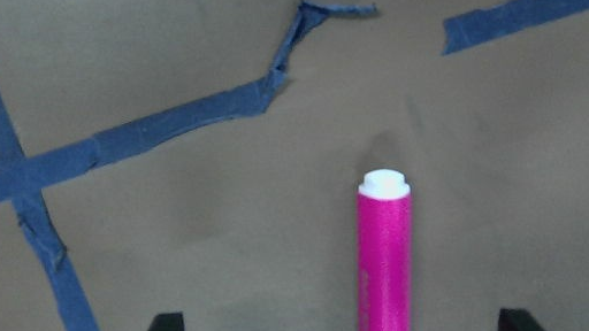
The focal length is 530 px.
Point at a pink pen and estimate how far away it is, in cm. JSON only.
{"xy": [384, 199], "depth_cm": 15.5}
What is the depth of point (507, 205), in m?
0.167
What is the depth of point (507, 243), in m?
0.169
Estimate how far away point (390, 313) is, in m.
0.162
